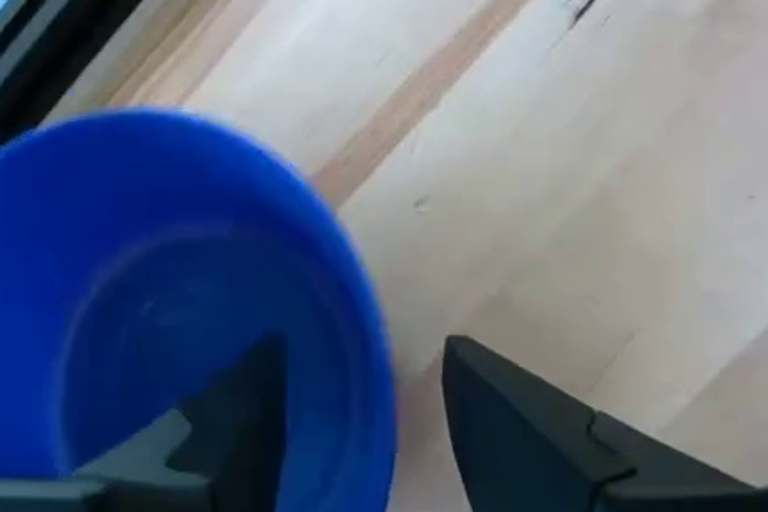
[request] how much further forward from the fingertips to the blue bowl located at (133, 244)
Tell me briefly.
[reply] Around 52 mm forward.
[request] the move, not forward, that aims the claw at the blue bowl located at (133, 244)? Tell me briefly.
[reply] 61 mm left and 8 mm up, roughly.
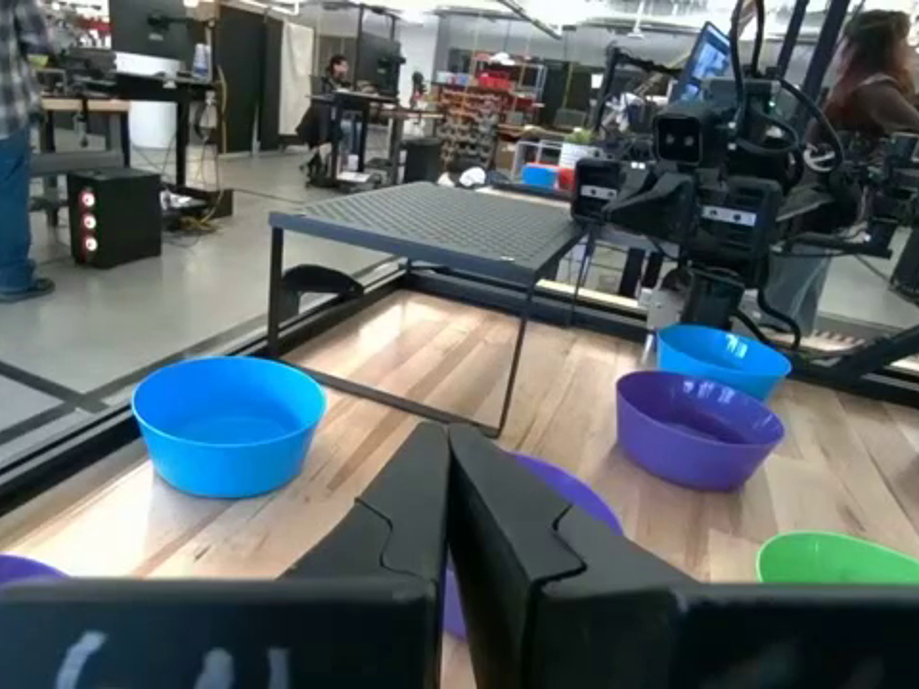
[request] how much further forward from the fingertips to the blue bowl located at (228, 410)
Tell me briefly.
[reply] Around 295 mm forward.
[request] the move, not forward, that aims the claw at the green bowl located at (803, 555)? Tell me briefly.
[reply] 198 mm right and 151 mm down, roughly.
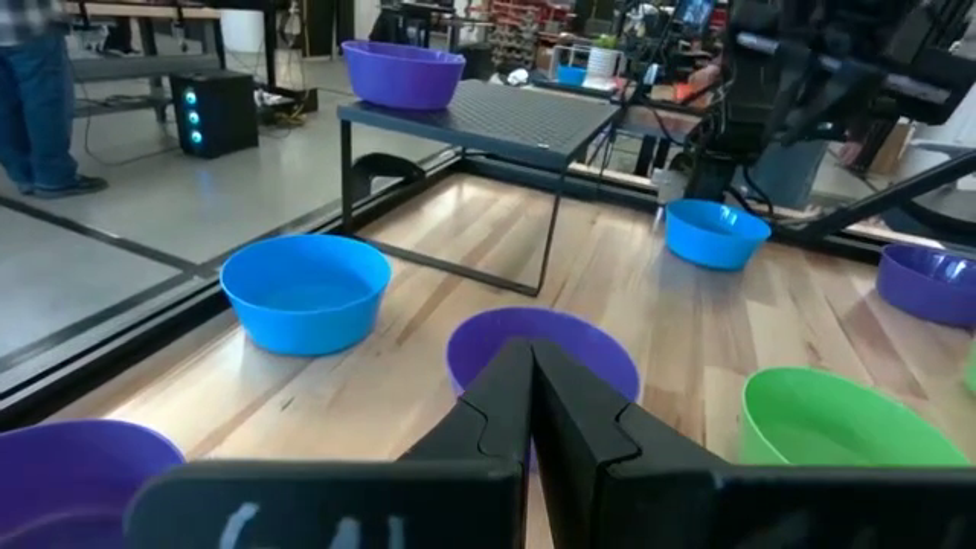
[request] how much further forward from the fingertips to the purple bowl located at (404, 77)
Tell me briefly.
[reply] Around 371 mm forward.
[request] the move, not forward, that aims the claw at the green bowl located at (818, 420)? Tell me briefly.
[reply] 203 mm right and 140 mm down, roughly.
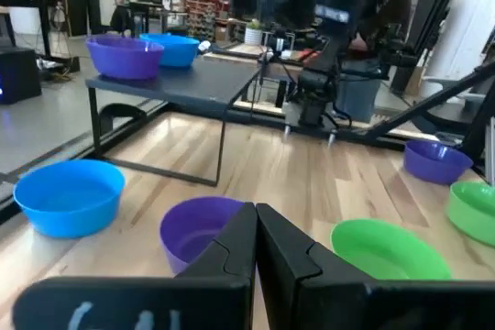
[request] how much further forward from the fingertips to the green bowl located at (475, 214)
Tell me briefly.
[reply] Around 255 mm forward.
